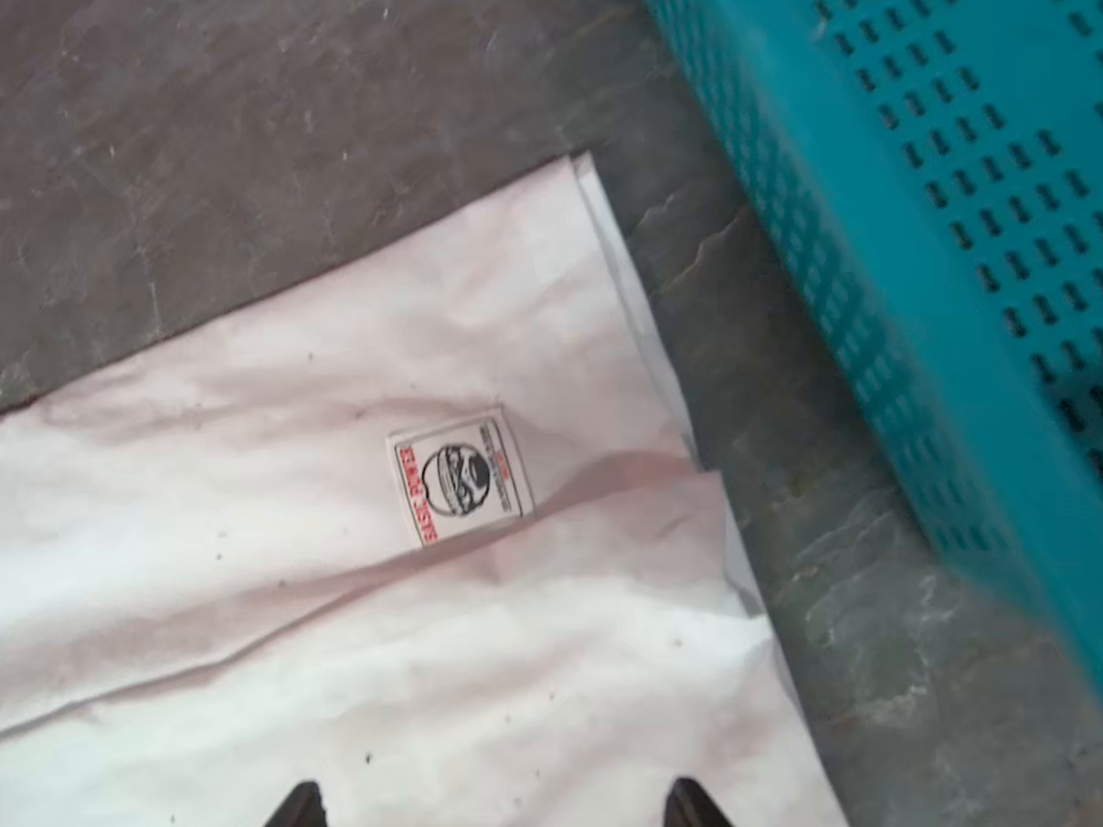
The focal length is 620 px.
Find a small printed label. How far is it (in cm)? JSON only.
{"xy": [457, 462], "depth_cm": 20.9}
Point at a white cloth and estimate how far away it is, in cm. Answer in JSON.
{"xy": [141, 618], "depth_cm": 22.0}
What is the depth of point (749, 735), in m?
0.172
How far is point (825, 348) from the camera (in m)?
0.200
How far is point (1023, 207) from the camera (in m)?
0.193
